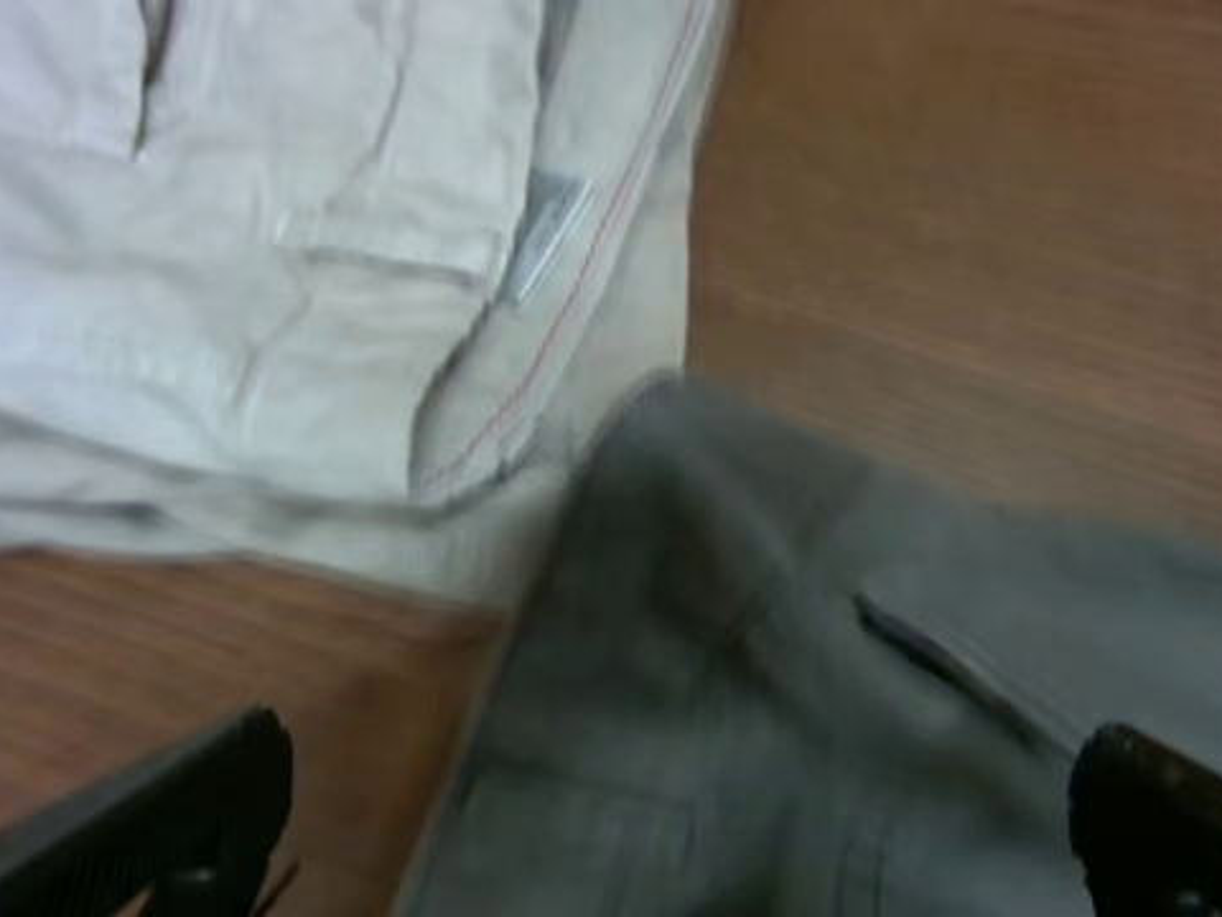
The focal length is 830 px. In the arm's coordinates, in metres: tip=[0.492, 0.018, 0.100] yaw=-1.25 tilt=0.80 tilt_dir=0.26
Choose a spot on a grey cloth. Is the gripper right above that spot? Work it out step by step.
Grey cloth: at (726, 765)
Spot straight below the gripper: (652, 751)
Gap right in the picture ≈ 0.018 m
Gap up in the picture ≈ -0.003 m
Picture right, in the arm's axes = (cos(yaw), sin(yaw)) = (cos(-1.25), sin(-1.25)) = (0.315, -0.949)
Picture up, in the arm's axes = (-sin(yaw), cos(yaw)) = (0.949, 0.315)
Move = gap right × picture right + gap up × picture up = 0.018 × (0.315, -0.949) + (-0.003) × (0.949, 0.315) = (0.003, -0.018) m
New position = tip + move = (0.492, 0.018) + (0.003, -0.018) = (0.495, 0.000) m
Distance to move = √(0.003² + (-0.018)²) = 0.018 m
Lined up (within 0.02 m)? 0.018 < 0.02, so yes
